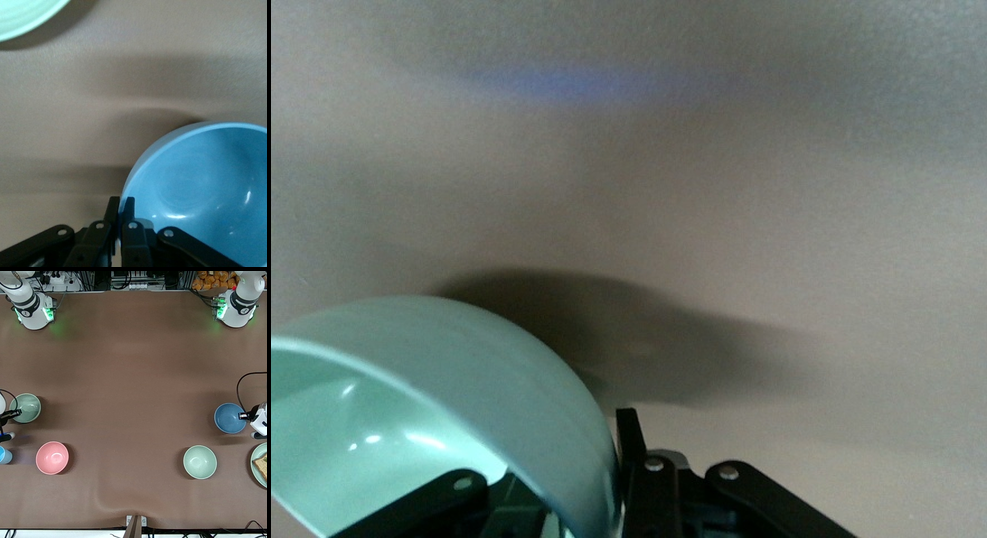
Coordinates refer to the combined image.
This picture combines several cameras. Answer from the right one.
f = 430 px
Query: Can you tell how far the point at [362, 54] is from the camera?
Result: roughly 0.108 m
Query: please estimate depth for the point at [833, 315]
Result: roughly 0.122 m
Query: Along the viewing direction, how far away is the point at [669, 243]?
Result: roughly 0.120 m
Query: Between the point at [669, 243] and the point at [753, 473], what's the distance?
Result: roughly 0.064 m
Query: Give me the depth of the point at [753, 473].
Result: roughly 0.112 m
Query: Looking at this photo, what's the depth of the point at [506, 378]?
Result: roughly 0.104 m
Query: At what distance from the camera does the point at [778, 279] appear?
Result: roughly 0.119 m
